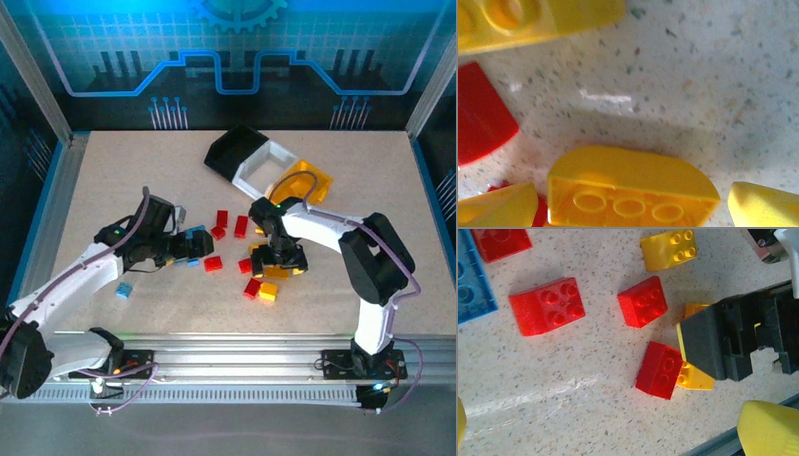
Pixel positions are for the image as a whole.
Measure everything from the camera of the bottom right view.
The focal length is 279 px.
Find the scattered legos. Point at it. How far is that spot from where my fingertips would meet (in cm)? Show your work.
Where the fingertips would meet: at (600, 413), depth ≈ 9.3 cm
Scattered legos: at (547, 305), depth ≈ 19.7 cm
Forward = object depth − fingertip depth = 19.7 − 9.3 = 10.4 cm
Right of the fingertips ≈ -3.6 cm
Down from the fingertips ≈ -3.8 cm
Total distance = √(forward² + right² + down²) = √(10.4² + (-3.6)² + (-3.8)²) = 11.6 cm
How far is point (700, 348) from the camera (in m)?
0.225
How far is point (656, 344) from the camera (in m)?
0.266
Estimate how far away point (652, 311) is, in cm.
24.8
